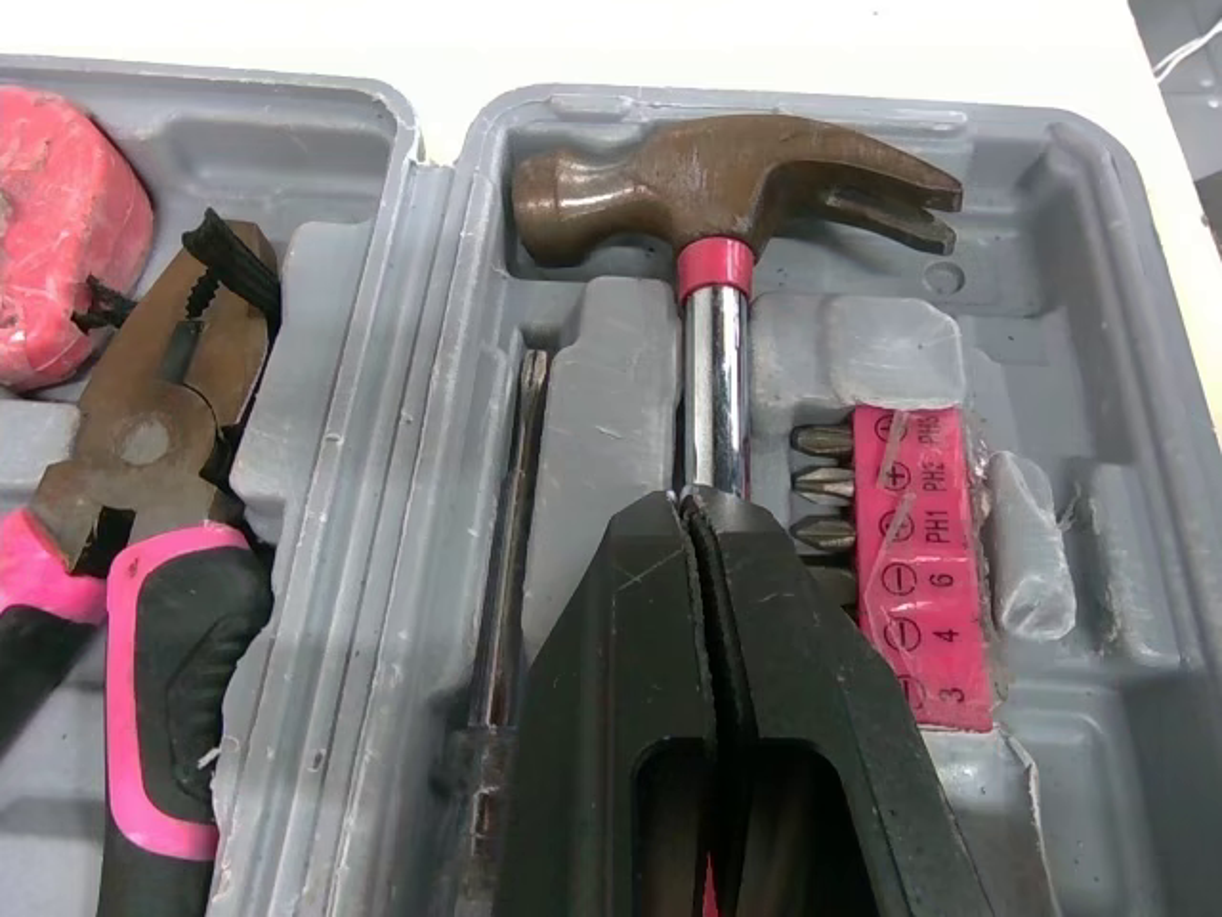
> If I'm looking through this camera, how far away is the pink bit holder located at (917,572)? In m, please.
0.103m
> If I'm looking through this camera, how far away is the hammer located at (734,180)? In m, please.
0.128m
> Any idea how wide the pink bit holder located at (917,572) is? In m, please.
0.017m
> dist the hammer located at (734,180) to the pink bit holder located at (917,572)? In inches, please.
2.8in
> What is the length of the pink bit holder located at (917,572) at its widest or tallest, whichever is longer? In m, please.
0.045m
